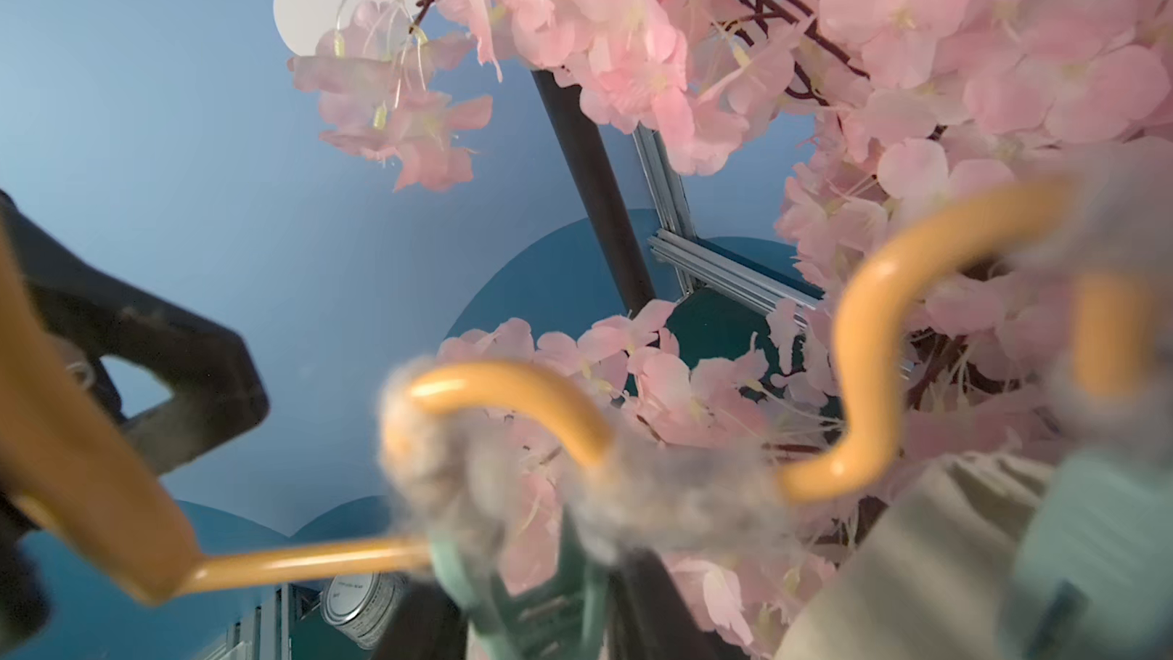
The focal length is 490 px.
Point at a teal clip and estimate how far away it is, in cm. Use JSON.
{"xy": [539, 629], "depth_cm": 8.2}
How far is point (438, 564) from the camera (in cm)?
7.7
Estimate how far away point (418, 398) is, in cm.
8.3
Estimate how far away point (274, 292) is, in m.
0.576
